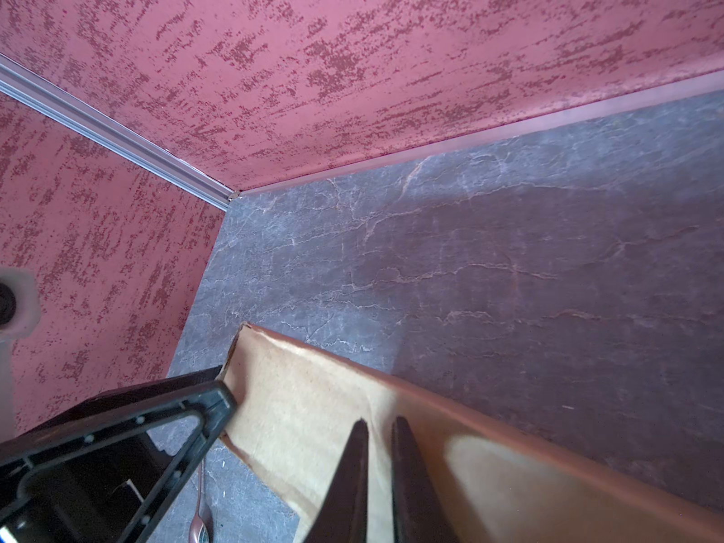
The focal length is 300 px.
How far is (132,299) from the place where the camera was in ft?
1.850

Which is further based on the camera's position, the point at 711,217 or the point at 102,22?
the point at 102,22

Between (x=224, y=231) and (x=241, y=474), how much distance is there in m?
0.394

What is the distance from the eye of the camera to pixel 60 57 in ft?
1.290

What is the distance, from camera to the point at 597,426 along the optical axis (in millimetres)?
183

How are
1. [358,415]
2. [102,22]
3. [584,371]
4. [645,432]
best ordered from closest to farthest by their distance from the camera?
[358,415], [645,432], [584,371], [102,22]

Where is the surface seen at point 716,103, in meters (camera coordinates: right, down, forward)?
(0.240, -0.105, 0.192)

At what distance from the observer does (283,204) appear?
491mm

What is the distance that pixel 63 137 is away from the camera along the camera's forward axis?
48.9 centimetres

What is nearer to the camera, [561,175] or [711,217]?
[711,217]

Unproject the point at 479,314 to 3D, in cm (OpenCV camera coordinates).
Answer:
(9.7, 3.3, 24.8)

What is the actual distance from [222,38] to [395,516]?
0.379 meters

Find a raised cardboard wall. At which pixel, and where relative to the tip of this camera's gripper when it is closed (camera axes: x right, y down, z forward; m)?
(294, 413), offset (-0.032, 0.005, 0.030)

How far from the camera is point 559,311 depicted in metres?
0.214

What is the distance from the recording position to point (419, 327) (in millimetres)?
279

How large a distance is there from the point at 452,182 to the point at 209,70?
295 mm

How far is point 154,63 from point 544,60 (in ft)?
1.341

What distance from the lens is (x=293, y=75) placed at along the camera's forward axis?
32.2 cm
